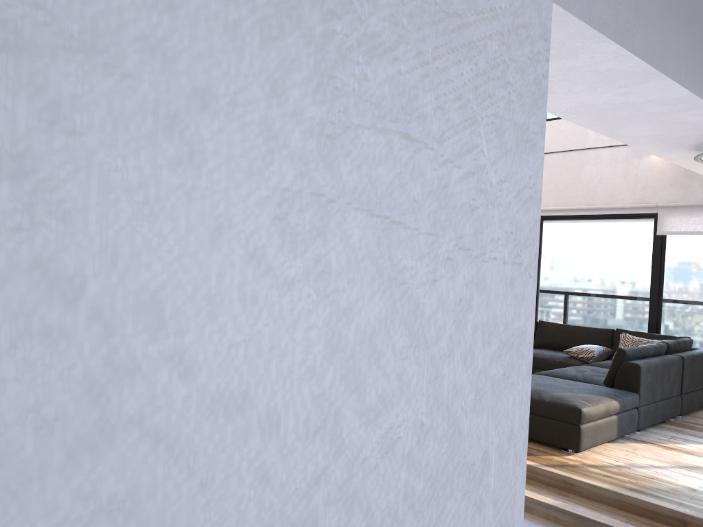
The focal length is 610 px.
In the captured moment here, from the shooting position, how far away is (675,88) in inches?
95.2

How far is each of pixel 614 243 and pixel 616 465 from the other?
3980 mm

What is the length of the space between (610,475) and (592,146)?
4870 mm

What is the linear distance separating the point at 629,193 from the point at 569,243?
3.24ft

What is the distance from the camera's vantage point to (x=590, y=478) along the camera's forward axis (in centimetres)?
386

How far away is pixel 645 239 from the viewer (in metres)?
7.20

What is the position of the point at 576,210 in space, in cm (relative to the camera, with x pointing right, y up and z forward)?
(286, 80, 774)

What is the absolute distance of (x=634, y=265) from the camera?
728 centimetres

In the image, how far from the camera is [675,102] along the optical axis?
2.62 m

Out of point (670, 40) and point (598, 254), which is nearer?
point (670, 40)

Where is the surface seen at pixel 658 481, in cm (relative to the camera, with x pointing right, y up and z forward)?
(196, -133, 388)

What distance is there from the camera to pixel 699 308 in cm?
676

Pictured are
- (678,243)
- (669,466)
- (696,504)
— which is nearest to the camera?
(696,504)

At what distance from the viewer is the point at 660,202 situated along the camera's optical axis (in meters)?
7.01

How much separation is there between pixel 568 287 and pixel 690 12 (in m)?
5.79

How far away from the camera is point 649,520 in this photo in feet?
11.5

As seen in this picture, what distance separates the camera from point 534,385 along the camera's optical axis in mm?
4869

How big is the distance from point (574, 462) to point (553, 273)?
4226 millimetres

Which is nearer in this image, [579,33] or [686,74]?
[579,33]

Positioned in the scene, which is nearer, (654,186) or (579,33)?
(579,33)

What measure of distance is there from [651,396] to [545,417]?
128 cm

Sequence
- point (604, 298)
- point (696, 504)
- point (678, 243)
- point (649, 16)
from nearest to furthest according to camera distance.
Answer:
point (649, 16), point (696, 504), point (678, 243), point (604, 298)

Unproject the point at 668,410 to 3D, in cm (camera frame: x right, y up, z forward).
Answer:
(283, -123, 544)
